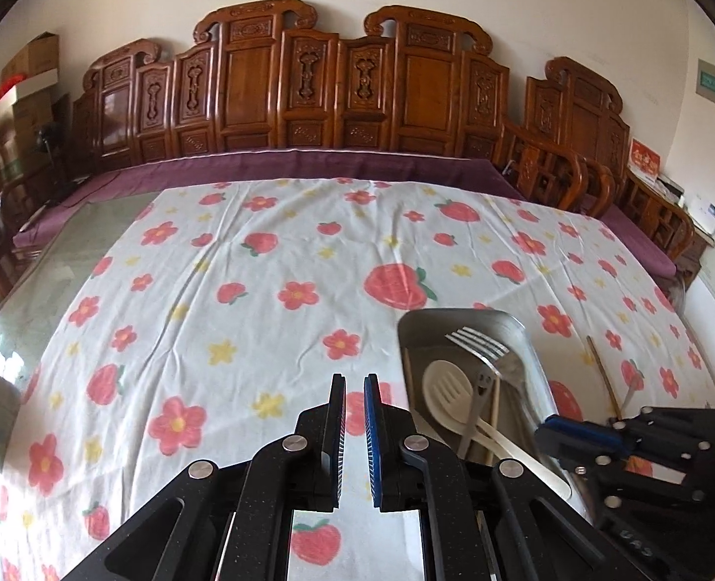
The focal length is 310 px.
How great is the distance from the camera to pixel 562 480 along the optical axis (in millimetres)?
156

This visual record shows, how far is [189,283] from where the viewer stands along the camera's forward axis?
0.34m

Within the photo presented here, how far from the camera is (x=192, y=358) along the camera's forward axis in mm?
261

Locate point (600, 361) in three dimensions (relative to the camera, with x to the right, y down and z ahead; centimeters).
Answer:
(30.4, 8.4, 28.3)

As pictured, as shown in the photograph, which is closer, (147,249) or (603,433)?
(603,433)

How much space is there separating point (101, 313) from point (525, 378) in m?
0.48

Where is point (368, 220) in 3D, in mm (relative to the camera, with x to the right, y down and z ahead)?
(18, -109, 462)

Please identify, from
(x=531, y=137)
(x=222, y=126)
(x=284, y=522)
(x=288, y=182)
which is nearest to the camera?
(x=284, y=522)

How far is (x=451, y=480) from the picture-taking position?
0.201ft

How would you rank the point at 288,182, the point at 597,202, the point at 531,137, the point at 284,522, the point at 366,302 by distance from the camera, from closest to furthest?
the point at 284,522
the point at 366,302
the point at 288,182
the point at 597,202
the point at 531,137

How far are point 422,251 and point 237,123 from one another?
1054 mm

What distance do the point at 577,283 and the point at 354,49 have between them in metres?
1.12

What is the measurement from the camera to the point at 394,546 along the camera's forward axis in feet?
0.51

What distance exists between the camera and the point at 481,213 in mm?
523

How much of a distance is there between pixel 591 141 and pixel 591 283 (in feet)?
3.98

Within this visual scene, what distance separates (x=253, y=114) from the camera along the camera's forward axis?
1.02 meters

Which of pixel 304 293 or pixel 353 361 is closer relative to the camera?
pixel 353 361

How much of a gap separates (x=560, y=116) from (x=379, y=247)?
1.31 metres

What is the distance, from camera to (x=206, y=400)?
0.757ft

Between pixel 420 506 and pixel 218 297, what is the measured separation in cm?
31.7

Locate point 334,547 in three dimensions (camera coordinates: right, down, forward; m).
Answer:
(-0.016, 0.176, 0.154)

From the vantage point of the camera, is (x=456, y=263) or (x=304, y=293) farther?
(x=456, y=263)

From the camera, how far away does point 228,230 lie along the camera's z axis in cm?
42.6
